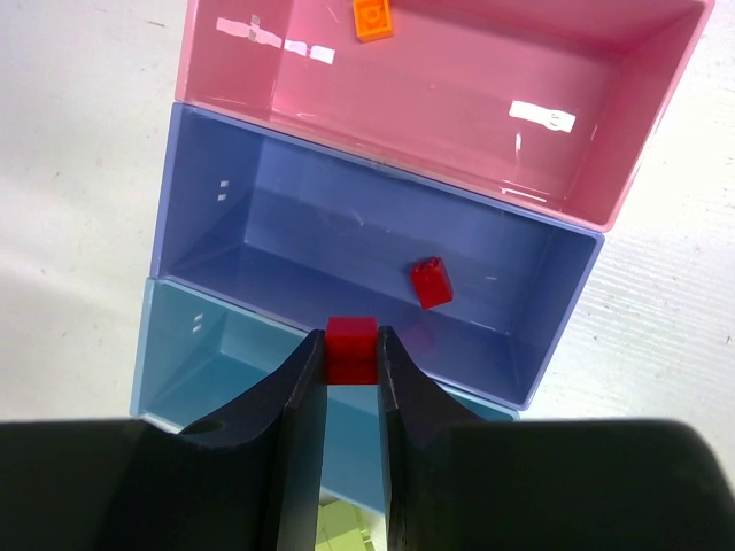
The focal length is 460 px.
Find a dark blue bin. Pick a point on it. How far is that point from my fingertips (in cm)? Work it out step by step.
Where the fingertips would meet: at (353, 337), depth ≈ 14.9 cm
Dark blue bin: at (302, 232), depth ≈ 25.1 cm
Forward = object depth − fingertip depth = 25.1 − 14.9 = 10.2 cm
Right of the fingertips ≈ -3.2 cm
Down from the fingertips ≈ -4.5 cm
Total distance = √(forward² + right² + down²) = √(10.2² + (-3.2)² + (-4.5)²) = 11.6 cm
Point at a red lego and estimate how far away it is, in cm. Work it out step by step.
Pixel: (430, 278)
Opposite edges: (423, 262), (440, 305)
Apparent span = √((440 − 423)² + (305 − 262)²) = 46 px
Real span ≈ 2.3 cm
Distance from the camera = focal length × real span ÷ apparent span = 460 × 2.3 ÷ 46 = 23.0 cm
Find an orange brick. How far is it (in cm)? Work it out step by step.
Pixel: (373, 23)
Opposite edges: (355, 21), (389, 17)
Apparent span = √((389 − 355)² + (21 − 17)²) = 34 px
Real span ≈ 1.6 cm
Distance from the camera = focal length × real span ÷ apparent span = 460 × 1.6 ÷ 34 = 21.6 cm
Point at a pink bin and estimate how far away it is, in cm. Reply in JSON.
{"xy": [526, 103], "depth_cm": 21.0}
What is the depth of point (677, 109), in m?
0.201
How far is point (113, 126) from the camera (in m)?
0.264
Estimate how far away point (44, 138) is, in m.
0.276
